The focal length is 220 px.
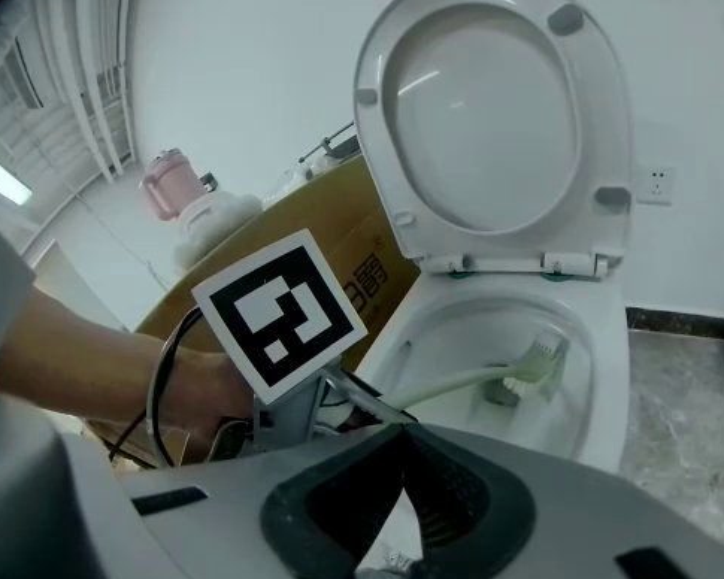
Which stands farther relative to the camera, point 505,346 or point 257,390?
point 505,346

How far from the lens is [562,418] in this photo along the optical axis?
0.664ft

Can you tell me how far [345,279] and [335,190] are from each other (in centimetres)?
17.8

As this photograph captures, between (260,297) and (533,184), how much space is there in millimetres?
310

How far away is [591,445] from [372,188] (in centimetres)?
56.5

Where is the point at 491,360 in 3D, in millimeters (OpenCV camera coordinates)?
(257, 140, 387)

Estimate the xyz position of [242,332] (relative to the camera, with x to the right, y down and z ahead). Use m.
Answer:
(-0.054, 0.018, 0.097)

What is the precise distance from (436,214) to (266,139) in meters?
0.86

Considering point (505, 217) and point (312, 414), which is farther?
point (505, 217)

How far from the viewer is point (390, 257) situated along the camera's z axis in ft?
1.78

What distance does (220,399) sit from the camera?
111 mm

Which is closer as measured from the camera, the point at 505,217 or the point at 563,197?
the point at 563,197

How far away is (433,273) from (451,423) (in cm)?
28.8

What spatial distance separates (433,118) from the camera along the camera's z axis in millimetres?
261

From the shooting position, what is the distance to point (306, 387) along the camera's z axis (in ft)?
0.35

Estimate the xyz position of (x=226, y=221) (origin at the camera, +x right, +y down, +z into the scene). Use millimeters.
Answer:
(-209, -105, 327)

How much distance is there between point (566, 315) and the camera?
232 millimetres

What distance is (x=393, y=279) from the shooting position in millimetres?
547

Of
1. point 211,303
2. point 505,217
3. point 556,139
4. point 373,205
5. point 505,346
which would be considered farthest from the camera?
point 373,205

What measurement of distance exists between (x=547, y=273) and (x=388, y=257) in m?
0.34

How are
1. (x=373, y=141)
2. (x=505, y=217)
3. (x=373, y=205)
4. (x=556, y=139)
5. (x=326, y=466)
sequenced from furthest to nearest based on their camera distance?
(x=373, y=205) → (x=373, y=141) → (x=505, y=217) → (x=556, y=139) → (x=326, y=466)

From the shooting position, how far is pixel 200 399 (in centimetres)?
11.0

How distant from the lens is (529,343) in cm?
31.8
